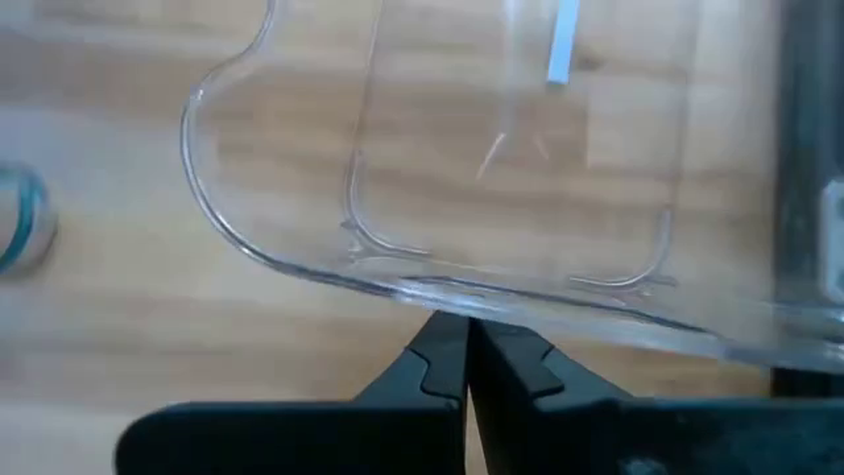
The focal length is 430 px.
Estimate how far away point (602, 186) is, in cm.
19.4
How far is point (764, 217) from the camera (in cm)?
19.2
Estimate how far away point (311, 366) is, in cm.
18.9
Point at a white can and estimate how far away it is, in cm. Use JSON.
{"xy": [28, 217], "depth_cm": 19.4}
